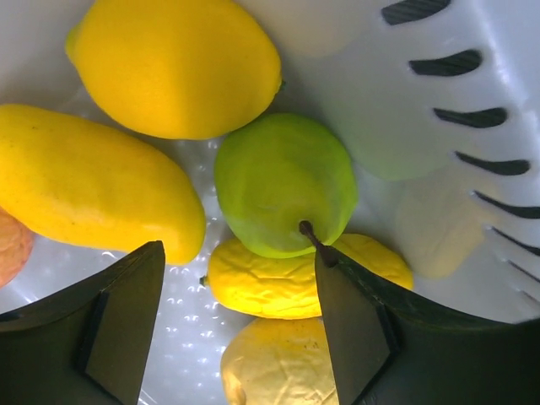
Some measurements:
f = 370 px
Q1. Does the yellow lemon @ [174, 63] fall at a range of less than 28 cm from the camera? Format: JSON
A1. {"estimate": true}

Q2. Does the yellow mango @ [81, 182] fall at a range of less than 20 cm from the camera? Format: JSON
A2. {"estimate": true}

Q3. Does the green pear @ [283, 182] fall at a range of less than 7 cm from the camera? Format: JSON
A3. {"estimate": false}

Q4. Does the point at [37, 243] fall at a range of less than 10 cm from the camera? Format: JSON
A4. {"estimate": false}

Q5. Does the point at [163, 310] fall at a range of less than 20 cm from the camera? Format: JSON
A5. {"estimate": false}

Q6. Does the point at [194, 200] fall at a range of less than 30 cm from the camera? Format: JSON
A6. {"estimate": true}

